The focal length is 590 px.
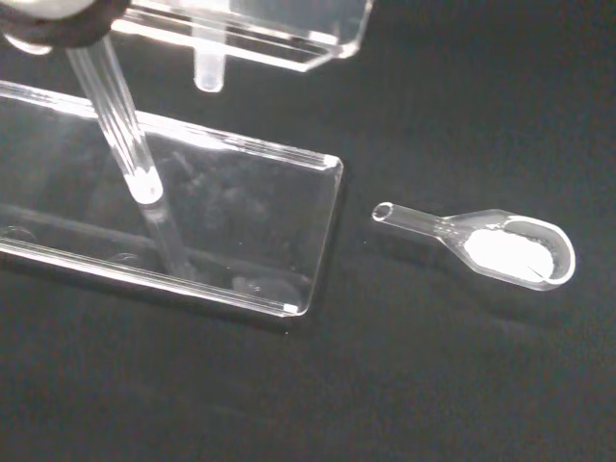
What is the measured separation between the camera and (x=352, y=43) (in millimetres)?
139

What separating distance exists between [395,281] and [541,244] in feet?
0.266

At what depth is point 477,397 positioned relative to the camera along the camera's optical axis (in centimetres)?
28.9

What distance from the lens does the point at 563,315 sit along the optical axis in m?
0.309

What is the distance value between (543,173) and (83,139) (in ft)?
0.865

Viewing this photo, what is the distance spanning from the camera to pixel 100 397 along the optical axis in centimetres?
27.7

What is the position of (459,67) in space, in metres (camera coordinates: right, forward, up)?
(0.094, 0.374, 0.104)

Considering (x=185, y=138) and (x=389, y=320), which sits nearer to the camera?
(x=389, y=320)

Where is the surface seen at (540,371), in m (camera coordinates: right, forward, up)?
(0.115, 0.296, -0.070)

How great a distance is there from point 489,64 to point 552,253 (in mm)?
134

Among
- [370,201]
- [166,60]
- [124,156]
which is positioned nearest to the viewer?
[124,156]

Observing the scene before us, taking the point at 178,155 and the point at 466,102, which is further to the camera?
the point at 466,102

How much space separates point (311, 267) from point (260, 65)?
0.449 feet

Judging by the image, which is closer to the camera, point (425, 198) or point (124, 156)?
point (124, 156)

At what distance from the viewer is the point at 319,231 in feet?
1.046

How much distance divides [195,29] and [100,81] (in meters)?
0.101

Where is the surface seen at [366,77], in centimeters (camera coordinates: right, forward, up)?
(3.4, 36.6, 9.6)

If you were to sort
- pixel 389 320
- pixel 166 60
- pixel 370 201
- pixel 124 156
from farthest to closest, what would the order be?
pixel 166 60, pixel 370 201, pixel 389 320, pixel 124 156

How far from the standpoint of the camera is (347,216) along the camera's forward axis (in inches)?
12.78

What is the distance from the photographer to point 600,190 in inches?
13.49

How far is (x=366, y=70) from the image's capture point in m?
0.368

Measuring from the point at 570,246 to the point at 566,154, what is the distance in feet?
0.226

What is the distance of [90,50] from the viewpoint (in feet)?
0.710
